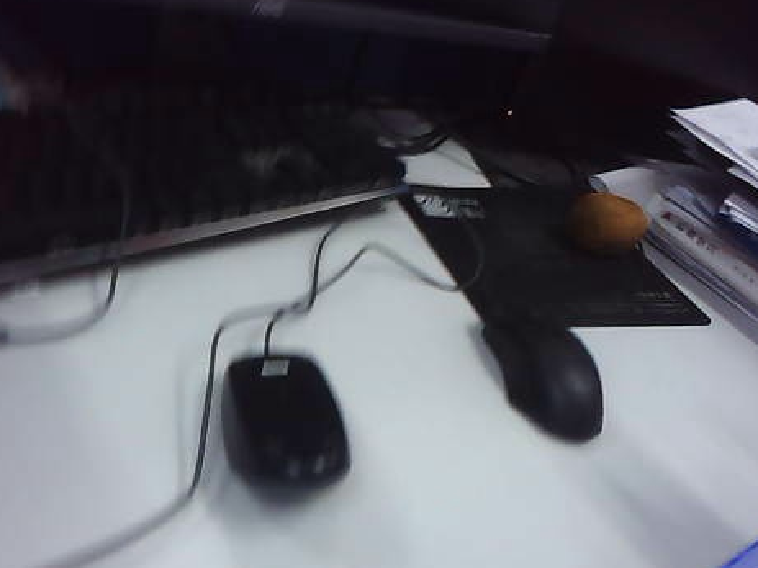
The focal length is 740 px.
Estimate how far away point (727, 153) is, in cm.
68.2
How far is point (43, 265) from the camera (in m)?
0.42
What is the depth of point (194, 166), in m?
0.52
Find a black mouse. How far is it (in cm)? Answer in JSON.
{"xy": [554, 385], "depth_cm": 47.1}
